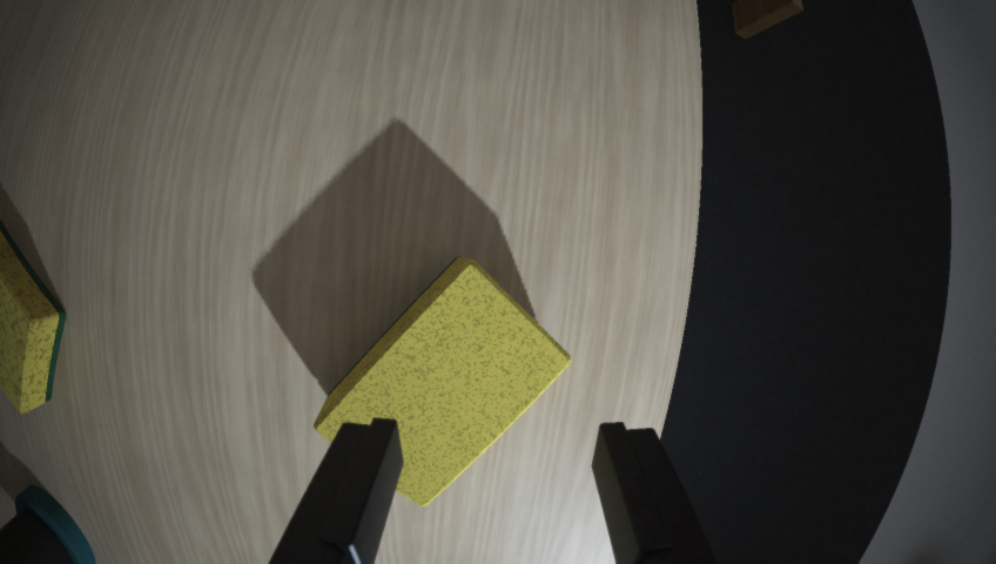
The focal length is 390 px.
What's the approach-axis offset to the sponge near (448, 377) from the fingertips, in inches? 2.4 in forward.
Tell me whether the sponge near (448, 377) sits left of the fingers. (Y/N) Y
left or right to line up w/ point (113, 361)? Left, as far as I can tell.
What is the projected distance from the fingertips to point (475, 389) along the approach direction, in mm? 61 mm from the fingertips.
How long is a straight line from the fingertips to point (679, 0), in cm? 28.1 cm in a straight line.
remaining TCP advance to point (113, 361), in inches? About 1.9 in, forward only.
